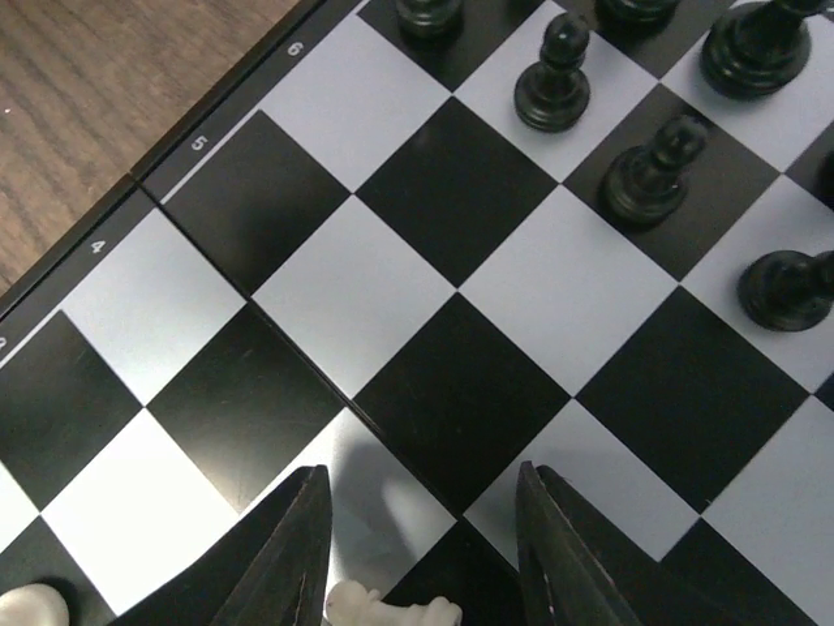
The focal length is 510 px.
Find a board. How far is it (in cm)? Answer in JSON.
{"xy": [366, 277], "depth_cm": 10.9}
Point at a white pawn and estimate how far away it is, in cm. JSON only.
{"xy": [355, 605], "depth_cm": 9.6}
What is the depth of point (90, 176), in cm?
13.8
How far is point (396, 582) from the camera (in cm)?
9.8
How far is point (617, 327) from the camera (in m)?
0.102
